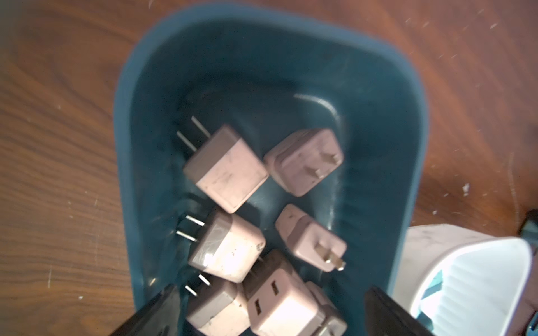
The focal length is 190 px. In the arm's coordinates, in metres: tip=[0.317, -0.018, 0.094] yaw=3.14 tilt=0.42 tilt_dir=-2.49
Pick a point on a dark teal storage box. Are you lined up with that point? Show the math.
Dark teal storage box: at (271, 72)
Spot straight below the gripper: (248, 234)
Error right in the image ≈ 0.022 m
Error up in the image ≈ 0.104 m
Image right, in the arm's axes = (cos(yaw), sin(yaw)) = (cos(3.14), sin(3.14)) = (-1.000, 0.002)
Image up, in the arm's axes = (-sin(yaw), cos(yaw)) = (-0.002, -1.000)
Move = error right × image right + error up × image up = 0.022 × (-1.000, 0.002) + 0.104 × (-0.002, -1.000) = (-0.022, -0.104) m
Target = tip + move = (0.317, -0.018) + (-0.022, -0.104) = (0.295, -0.122) m
Distance to move = √((-0.022)² + (-0.104)²) = 0.106 m
Lined up (within 0.02 m)? 0.106 ≥ 0.02, so no
